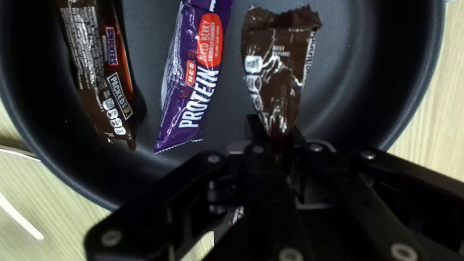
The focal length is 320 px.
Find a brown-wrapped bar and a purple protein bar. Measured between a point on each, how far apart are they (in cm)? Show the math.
Brown-wrapped bar: at (278, 57), depth ≈ 13.1 cm
Purple protein bar: at (198, 65), depth ≈ 21.6 cm
Difference across the image ≈ 3.7 cm
Depth difference = 21.6 - 13.1 = 8.5 cm
Straight-line distance = √(difference across the image² + depth difference²) = √(3.7² + 8.5²) = 9.3 cm
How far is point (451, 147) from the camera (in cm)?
32.8
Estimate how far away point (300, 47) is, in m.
0.128
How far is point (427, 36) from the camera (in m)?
0.208
